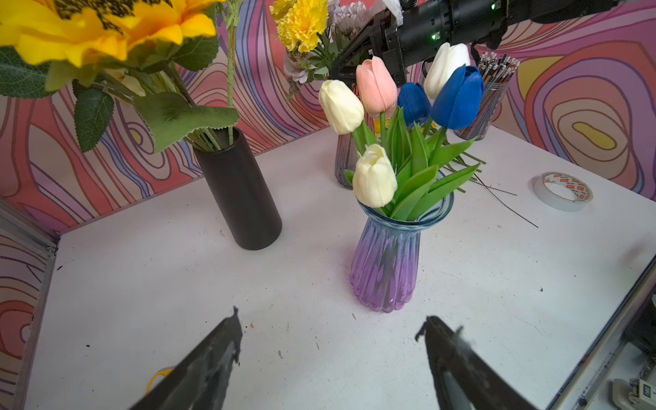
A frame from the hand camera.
If I wanted my jaws lined up with the purple vase at column 386, row 258, how far would I slide sideways?
Roughly 6.9 cm right for the purple vase at column 386, row 258.

For the black vase at column 231, row 169, what's the left/right correction for the gripper?
Looks like 14.2 cm left.

Quick check: fingertips to the black vase at column 231, row 169, along the approach axis, how far?
25.1 cm.

how far in front of the tool tip is the purple vase at column 386, row 258, along the approach
Roughly 15.8 cm.

